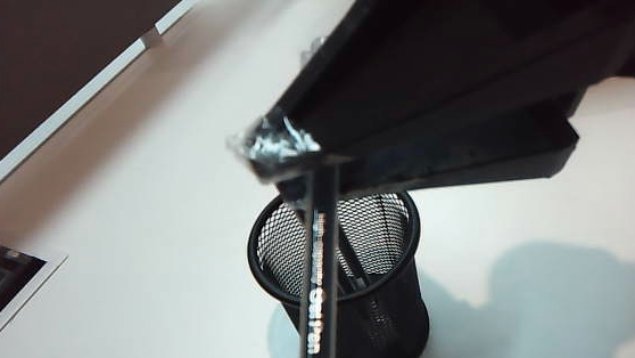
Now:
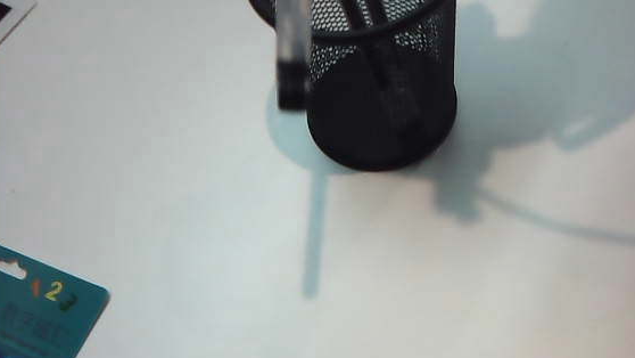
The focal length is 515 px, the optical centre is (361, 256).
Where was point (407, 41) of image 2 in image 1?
[384, 290]
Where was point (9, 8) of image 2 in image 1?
[45, 262]
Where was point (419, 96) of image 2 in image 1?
[395, 324]
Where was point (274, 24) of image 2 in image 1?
[274, 294]
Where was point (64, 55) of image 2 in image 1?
[91, 302]
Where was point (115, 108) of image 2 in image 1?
[135, 347]
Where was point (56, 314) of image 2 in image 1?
out of view
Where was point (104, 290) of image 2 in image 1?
out of view
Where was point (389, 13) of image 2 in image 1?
[364, 259]
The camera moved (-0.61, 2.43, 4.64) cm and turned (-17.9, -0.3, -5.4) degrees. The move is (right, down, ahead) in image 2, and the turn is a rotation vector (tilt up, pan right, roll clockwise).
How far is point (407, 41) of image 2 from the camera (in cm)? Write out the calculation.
Same point in image 1: (384, 290)
Lens distortion: small
With the camera's turn undone = (384, 290) rotated by (17.9, 0.3, 5.4) degrees = (392, 129)
Shift in y = 129 - 41 = 88 px
Pixels from centre = 129 - 256 = -127 px
Depth = (focal length * move down - pixels from centre * move ahead) / shift = (515 * 2.43 - (-127) * 4.64) / 88 = (1251.45 - (-589.28)) / 88 = 1840.73 / 88 = 20.9 cm
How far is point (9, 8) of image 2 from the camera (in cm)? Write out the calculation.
Same point in image 1: (45, 262)
Lens distortion: small
With the camera's turn undone = (45, 262) rotated by (17.9, 0.3, 5.4) degrees = (40, 65)
Shift in y = 65 - 8 = 57 px
Pixels from centre = 65 - 256 = -191 px
Depth = (focal length * move down - pixels from centre * move ahead) / shift = (515 * 2.43 - (-191) * 4.64) / 57 = (1251.45 - (-886.24)) / 57 = 2137.69 / 57 = 37.5 cm
